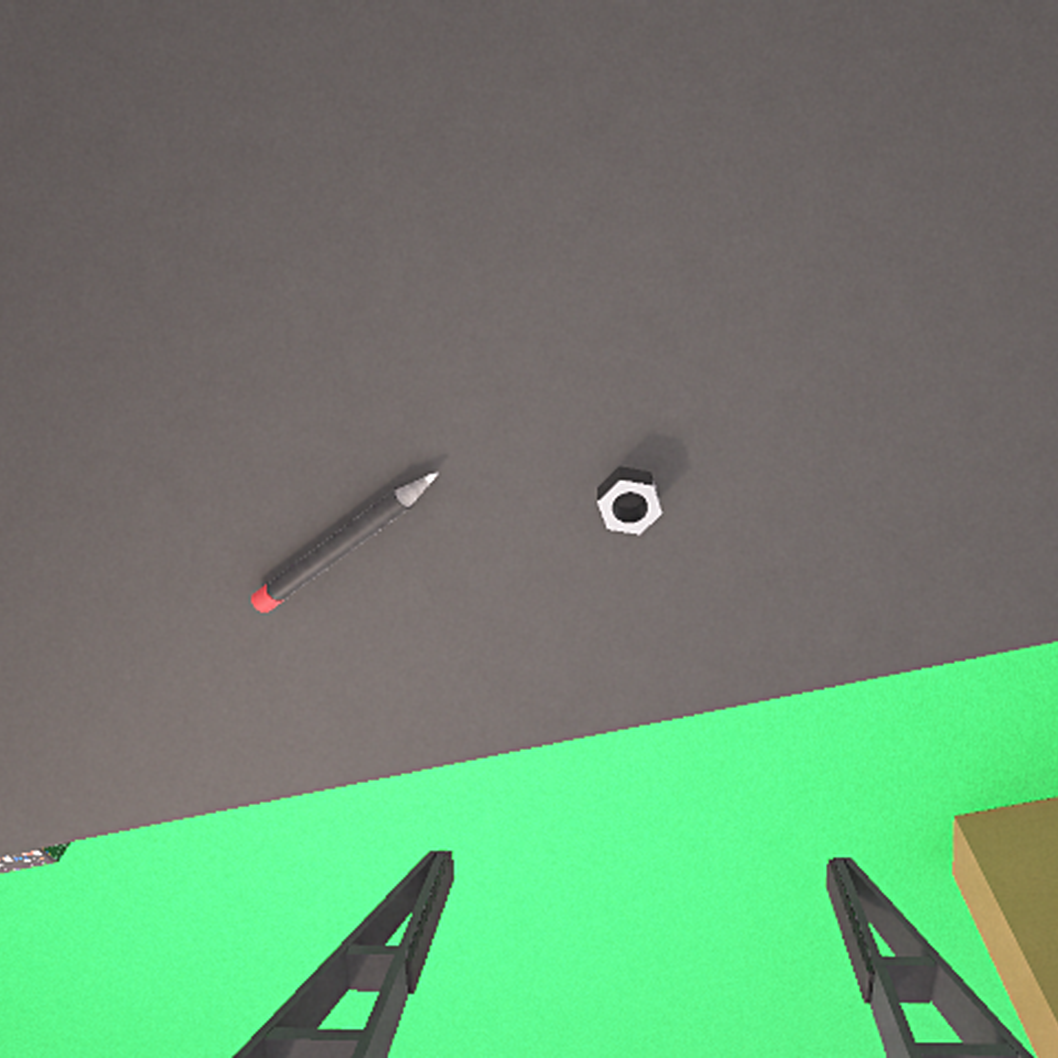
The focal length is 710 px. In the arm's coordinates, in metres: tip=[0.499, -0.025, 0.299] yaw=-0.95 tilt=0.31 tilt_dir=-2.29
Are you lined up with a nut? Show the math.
Nut: pixel (633, 514)
Where the gripper would land: (603, 352)
Error right in the picture: about 0.016 m
Error up in the picture: about -0.093 m
Picture right, in the arm's axes = (cos(yaw), sin(yaw)) = (cos(-0.95), sin(-0.95)) = (0.582, -0.813)
Picture up, in the arm's axes = (-sin(yaw), cos(yaw)) = (0.813, 0.582)
Move = error right * picture right + error up * picture up = 0.016 * (0.582, -0.813) + (-0.093) * (0.813, 0.582) = (-0.066, -0.067) m
New position = tip + move = (0.499, -0.025) + (-0.066, -0.067) = (0.433, -0.092) m
Length of the move = sqrt((-0.066)^2 + (-0.067)^2) = 0.094 m
Lined up (within 0.02 m)? 0.094 >= 0.02, so no
